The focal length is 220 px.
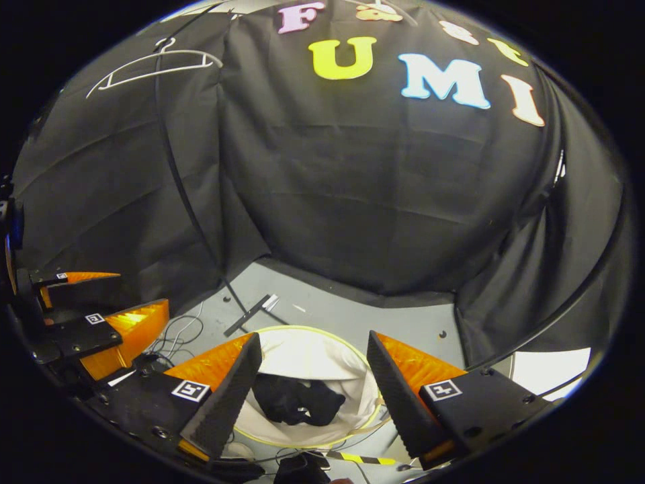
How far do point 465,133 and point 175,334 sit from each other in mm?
1599

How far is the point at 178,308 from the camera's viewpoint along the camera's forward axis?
0.881 m

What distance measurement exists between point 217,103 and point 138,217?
0.691 m

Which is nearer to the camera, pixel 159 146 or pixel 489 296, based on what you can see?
pixel 159 146

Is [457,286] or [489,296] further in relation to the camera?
[457,286]

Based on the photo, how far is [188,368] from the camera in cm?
8.2

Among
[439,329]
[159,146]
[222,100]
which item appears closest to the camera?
[159,146]

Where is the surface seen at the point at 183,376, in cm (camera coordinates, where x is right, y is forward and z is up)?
(-7.3, 7.3, -8.0)

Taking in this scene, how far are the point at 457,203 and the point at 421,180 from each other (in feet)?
0.586

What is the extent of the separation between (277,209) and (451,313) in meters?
1.080

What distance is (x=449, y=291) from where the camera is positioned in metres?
1.010

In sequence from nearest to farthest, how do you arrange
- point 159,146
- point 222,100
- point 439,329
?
point 159,146 → point 222,100 → point 439,329

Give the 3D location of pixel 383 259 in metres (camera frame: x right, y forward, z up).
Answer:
(0.276, 0.947, -0.091)

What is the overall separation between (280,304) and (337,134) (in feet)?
2.919

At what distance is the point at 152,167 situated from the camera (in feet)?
1.902

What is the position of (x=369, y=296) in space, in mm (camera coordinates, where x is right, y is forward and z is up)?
(239, 1045, -314)

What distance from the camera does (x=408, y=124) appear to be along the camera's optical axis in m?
0.614

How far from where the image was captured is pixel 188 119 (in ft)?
2.113

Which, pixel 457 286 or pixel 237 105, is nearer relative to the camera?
pixel 237 105

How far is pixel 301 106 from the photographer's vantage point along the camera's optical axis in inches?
26.81

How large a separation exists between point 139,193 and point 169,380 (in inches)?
33.39

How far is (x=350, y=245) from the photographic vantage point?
958mm

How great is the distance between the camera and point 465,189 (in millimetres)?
669
